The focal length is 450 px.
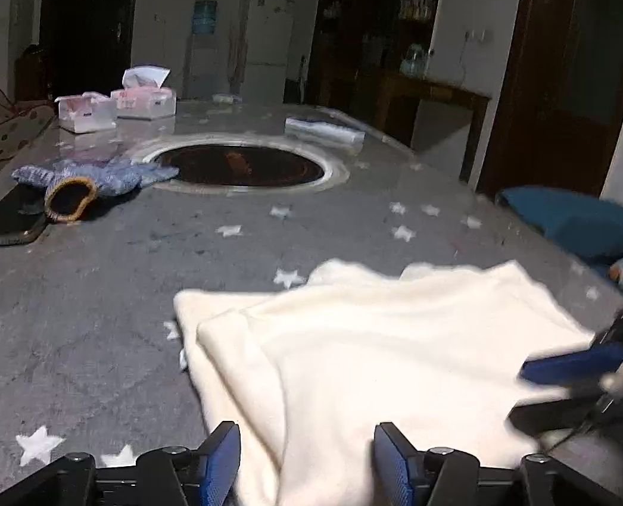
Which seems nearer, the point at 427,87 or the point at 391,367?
the point at 391,367

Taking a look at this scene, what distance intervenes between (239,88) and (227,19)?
86.7cm

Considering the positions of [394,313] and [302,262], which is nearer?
[394,313]

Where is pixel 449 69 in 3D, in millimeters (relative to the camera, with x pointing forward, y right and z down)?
(2796, 945, -1302)

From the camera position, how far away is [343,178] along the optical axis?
581 mm

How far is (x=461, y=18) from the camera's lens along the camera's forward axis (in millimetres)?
2622

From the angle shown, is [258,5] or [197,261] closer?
[197,261]

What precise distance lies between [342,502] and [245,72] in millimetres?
4715

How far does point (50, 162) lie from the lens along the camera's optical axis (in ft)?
1.788

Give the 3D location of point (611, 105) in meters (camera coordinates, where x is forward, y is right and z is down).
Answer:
(1.749, 1.469, -0.803)

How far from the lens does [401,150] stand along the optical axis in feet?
2.722

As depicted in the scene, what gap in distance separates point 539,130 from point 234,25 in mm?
3477

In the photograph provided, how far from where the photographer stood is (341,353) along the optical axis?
8.18 inches

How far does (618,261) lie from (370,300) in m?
1.493

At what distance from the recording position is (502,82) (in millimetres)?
2361

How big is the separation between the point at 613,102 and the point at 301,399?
231.7 cm

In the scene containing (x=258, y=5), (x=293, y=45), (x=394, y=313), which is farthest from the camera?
(x=293, y=45)

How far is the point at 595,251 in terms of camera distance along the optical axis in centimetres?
130.4

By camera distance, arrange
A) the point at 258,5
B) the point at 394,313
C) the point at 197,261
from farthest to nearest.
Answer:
1. the point at 258,5
2. the point at 197,261
3. the point at 394,313

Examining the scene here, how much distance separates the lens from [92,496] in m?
0.070

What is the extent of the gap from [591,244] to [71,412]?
60.38 inches

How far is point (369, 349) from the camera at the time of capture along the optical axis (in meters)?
0.215

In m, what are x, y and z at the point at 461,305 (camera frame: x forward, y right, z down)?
(0.283, 0.101, 0.033)
